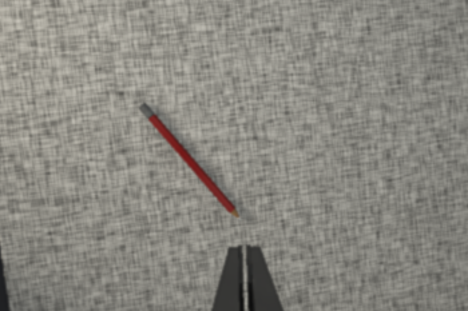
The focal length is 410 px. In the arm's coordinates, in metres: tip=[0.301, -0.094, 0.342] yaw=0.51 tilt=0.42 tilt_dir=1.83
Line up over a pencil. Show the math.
Pencil: pixel (187, 159)
Going straight down, the gripper lands at: (209, 153)
Gap right in the picture ≈ -0.020 m
Gap up in the picture ≈ -0.004 m
Picture right, in the arm's axes = (cos(yaw), sin(yaw)) = (cos(0.51), sin(0.51)) = (0.873, 0.488)
Picture up, in the arm's axes = (-sin(yaw), cos(yaw)) = (-0.488, 0.873)
Move = gap right × picture right + gap up × picture up = -0.020 × (0.873, 0.488) + (-0.004) × (-0.488, 0.873) = (-0.016, -0.013) m
New position = tip + move = (0.301, -0.094) + (-0.016, -0.013) = (0.285, -0.107) m
Distance to move = √((-0.016)² + (-0.013)²) = 0.021 m
Lined up before the move (within 0.02 m)? 0.021 ≥ 0.02, so no
